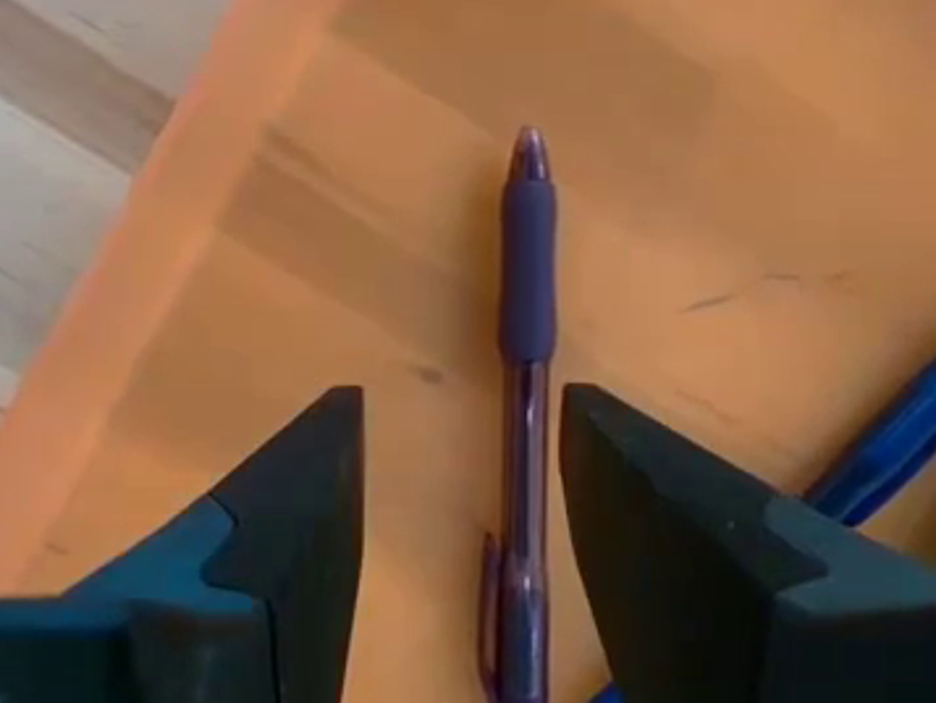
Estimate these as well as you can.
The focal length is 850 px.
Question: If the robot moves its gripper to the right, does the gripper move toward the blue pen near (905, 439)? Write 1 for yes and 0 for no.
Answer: 1

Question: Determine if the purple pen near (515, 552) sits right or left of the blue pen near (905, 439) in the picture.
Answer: left

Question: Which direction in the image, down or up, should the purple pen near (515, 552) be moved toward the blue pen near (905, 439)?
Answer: up

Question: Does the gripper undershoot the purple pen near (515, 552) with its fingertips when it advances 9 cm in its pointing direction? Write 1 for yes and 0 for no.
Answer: 0

